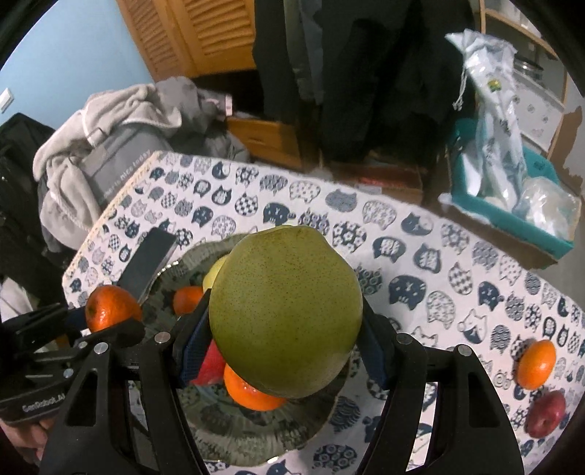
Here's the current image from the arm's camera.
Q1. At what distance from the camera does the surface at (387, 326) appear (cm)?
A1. 7.8

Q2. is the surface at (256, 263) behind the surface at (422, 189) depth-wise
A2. no

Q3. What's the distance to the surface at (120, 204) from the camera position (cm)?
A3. 39.6

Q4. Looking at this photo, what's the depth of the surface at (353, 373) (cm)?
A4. 17.1

